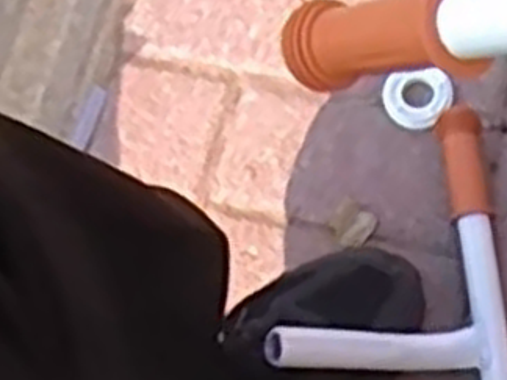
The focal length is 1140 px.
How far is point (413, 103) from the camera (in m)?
0.837
